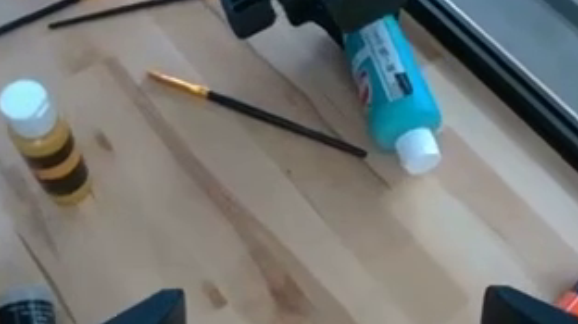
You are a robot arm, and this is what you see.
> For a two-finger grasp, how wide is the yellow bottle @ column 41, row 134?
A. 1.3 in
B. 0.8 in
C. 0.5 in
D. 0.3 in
A.
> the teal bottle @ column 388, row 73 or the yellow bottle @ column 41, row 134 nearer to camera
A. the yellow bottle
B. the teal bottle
A.
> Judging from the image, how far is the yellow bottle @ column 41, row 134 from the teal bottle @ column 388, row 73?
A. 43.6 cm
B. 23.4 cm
B.
